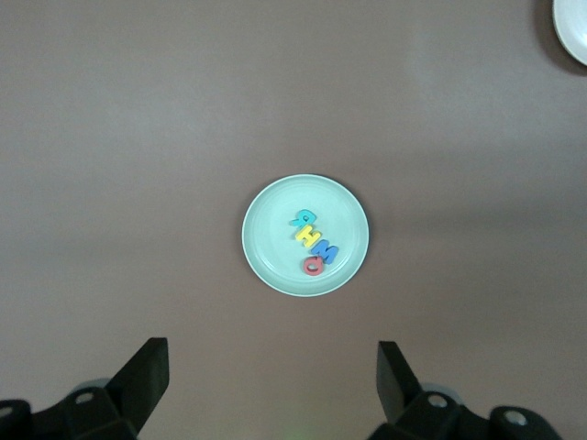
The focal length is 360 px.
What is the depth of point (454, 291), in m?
0.604
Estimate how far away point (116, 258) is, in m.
0.607
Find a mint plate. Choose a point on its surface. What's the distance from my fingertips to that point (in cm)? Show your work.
Where the fingertips would meet: at (274, 358), depth ≈ 16.4 cm
Mint plate: at (271, 238), depth ≈ 58.5 cm
Forward = object depth - fingertip depth = 58.5 - 16.4 = 42.1 cm
Right of the fingertips ≈ -3.1 cm
Down from the fingertips ≈ -3.8 cm
Straight-line distance = sqrt(forward^2 + right^2 + down^2) = sqrt(42.1^2 + (-3.1)^2 + (-3.8)^2) = 42.4 cm
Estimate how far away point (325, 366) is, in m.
0.644
